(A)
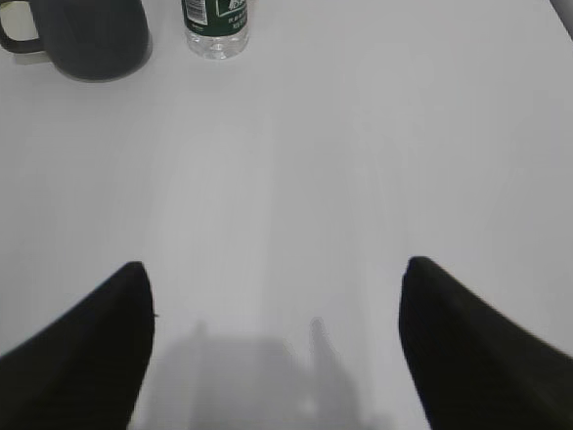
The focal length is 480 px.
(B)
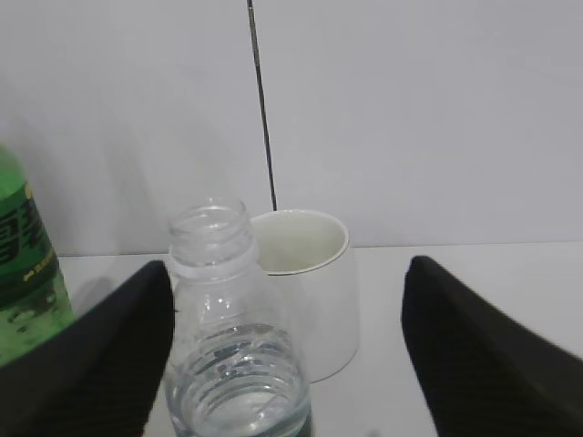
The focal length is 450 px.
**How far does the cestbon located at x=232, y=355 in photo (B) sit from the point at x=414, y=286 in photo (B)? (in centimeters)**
Approx. 8.5 cm

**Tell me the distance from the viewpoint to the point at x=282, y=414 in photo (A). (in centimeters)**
Approx. 25.5 cm

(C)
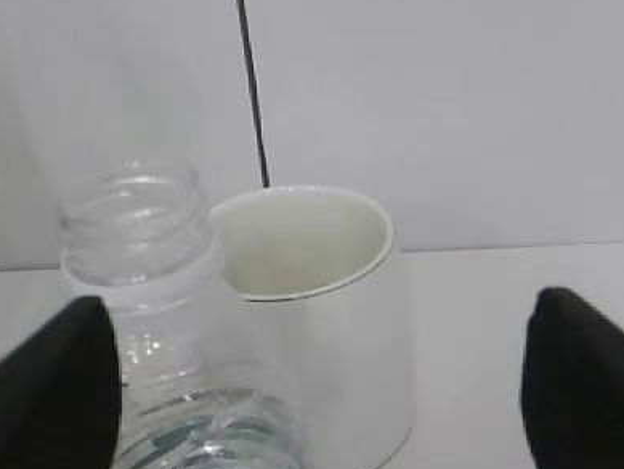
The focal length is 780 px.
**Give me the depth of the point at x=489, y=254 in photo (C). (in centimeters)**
Approx. 41.5 cm

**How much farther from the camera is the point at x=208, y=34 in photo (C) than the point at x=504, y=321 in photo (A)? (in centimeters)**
29.3 cm

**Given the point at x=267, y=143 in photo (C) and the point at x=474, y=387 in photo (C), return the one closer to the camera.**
The point at x=474, y=387 in photo (C)

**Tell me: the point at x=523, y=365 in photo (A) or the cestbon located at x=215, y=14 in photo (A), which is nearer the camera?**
The point at x=523, y=365 in photo (A)

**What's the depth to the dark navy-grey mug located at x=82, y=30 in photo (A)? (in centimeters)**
Approx. 35.5 cm

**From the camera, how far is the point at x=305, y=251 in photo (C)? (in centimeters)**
Approx. 33.5 cm

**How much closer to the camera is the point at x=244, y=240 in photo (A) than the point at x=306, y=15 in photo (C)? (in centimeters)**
6.1 cm

